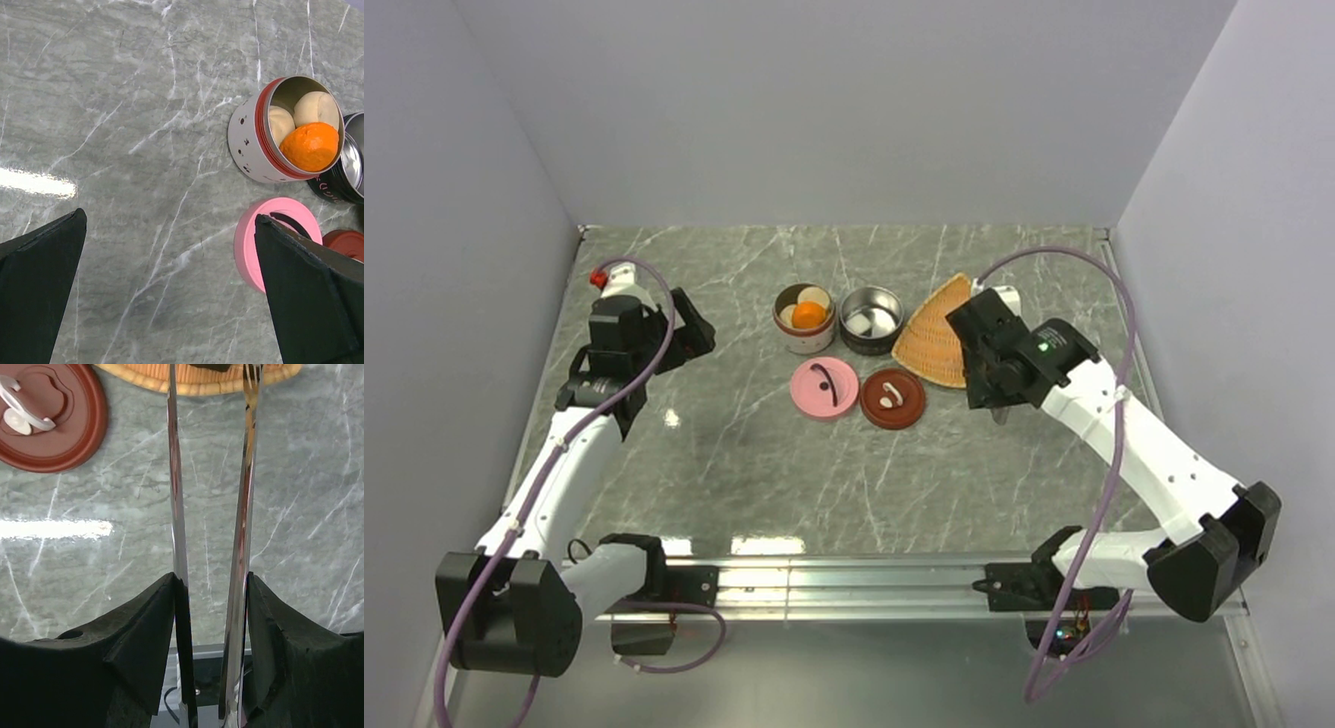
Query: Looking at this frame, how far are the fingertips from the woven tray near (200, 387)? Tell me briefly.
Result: 19.2 cm in a straight line.
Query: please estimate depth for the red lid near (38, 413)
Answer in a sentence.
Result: Its depth is about 25.1 cm.
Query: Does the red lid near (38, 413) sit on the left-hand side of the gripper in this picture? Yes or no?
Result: yes
